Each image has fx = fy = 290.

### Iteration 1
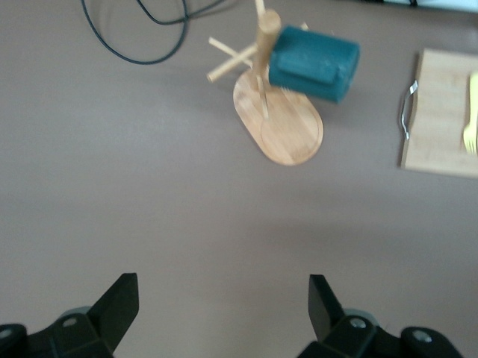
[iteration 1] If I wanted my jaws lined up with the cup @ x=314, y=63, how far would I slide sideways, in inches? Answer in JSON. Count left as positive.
{"left_in": -3.8}

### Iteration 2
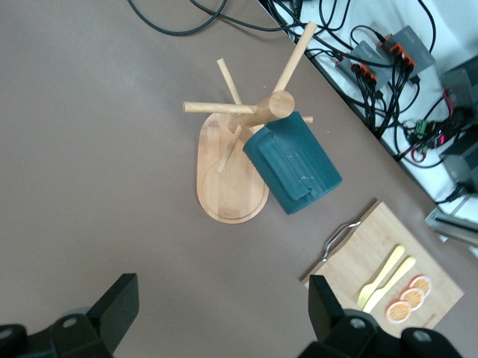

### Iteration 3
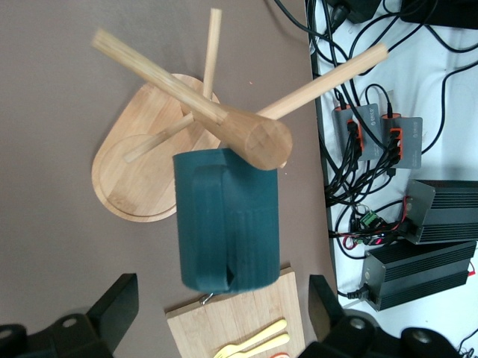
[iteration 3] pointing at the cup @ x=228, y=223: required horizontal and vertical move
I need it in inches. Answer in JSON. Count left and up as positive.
{"left_in": -0.1, "up_in": 1.3}
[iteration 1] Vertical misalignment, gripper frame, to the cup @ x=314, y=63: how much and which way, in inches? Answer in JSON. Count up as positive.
{"up_in": 7.4}
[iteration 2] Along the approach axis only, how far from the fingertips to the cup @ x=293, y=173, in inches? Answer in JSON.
{"estimate_in": 5.6}
